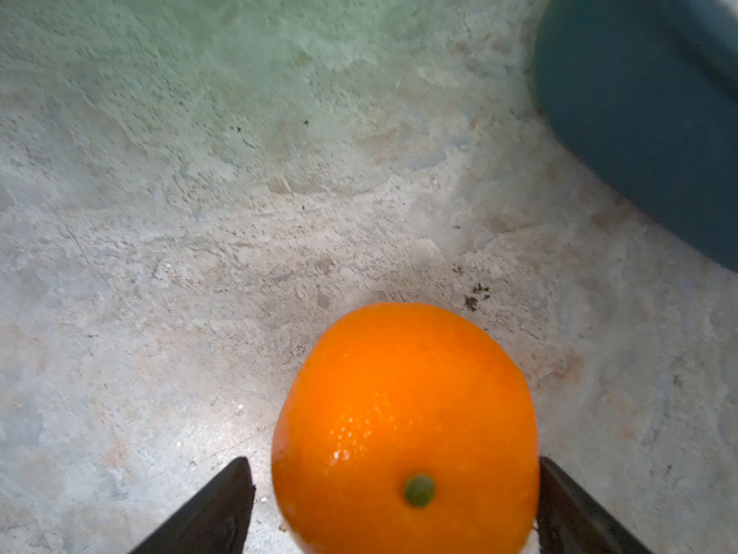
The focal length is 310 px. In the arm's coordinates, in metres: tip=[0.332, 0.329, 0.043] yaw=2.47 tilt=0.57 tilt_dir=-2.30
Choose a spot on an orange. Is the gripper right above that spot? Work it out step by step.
Orange: at (403, 422)
Where the gripper would land: (389, 471)
Error right in the image ≈ 0.002 m
Error up in the image ≈ 0.021 m
Image right, in the arm's axes = (cos(yaw), sin(yaw)) = (cos(2.47), sin(2.47)) = (-0.783, 0.622)
Image up, in the arm's axes = (-sin(yaw), cos(yaw)) = (-0.622, -0.783)
Move = error right * image right + error up * image up = 0.002 * (-0.783, 0.622) + 0.021 * (-0.622, -0.783) = (-0.015, -0.015) m
Target = tip + move = (0.332, 0.329) + (-0.015, -0.015) = (0.317, 0.314) m
Length of the move = sqrt((-0.015)^2 + (-0.015)^2) = 0.021 m
Lined up (within 0.02 m)? 0.021 >= 0.02, so no
